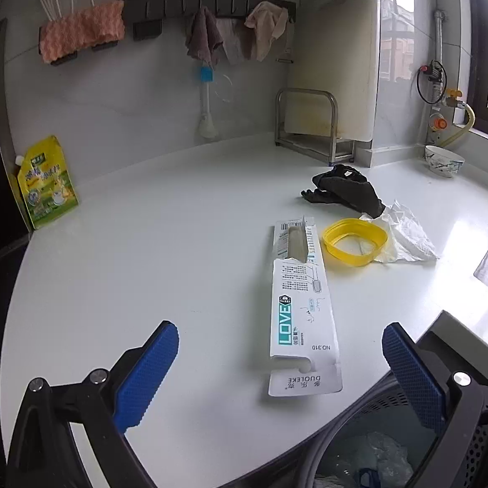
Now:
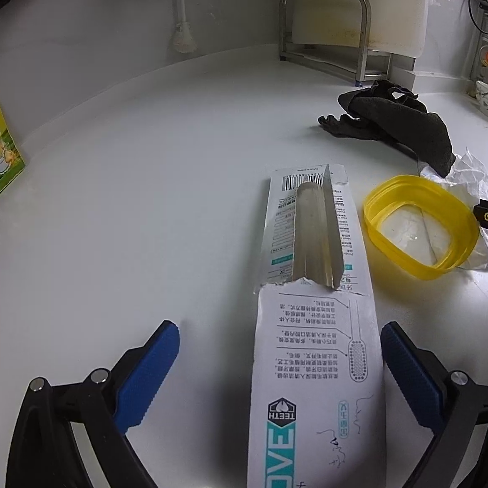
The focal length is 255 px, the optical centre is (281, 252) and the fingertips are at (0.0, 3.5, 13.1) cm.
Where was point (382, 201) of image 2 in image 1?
[334, 232]
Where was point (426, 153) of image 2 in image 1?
[364, 207]
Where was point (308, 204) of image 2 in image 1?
[294, 237]
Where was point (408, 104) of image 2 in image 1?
[354, 178]
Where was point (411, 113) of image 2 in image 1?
[354, 184]
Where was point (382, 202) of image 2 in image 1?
[334, 233]
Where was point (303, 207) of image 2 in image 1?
[291, 239]
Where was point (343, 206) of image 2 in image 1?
[311, 235]
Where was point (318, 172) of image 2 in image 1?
[299, 221]
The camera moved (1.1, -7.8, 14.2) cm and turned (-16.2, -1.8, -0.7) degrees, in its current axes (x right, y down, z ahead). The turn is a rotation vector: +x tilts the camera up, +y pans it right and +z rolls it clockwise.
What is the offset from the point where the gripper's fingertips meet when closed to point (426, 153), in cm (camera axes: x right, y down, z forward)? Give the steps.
In image 1: (364, 207)
Lens distortion: too large to triangulate
Depth by eye: about 18.3 cm
Right of the camera: about 12.6 cm
Down from the camera: about -8.5 cm
Offset = (right, down, depth) - fingertips = (12.6, -8.5, 18.3) - (0.0, 3.5, 13.1) = (12.6, -12.0, 5.2) cm
Between the fingers? no
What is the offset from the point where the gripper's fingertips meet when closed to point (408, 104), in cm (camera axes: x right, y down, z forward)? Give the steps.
In image 1: (354, 178)
Lens distortion: too large to triangulate
Depth by eye: about 18.2 cm
Right of the camera: about 11.5 cm
Down from the camera: about -13.4 cm
Offset = (right, down, depth) - fingertips = (11.5, -13.4, 18.2) - (0.0, 3.5, 13.1) = (11.5, -16.9, 5.1) cm
Between the fingers? no
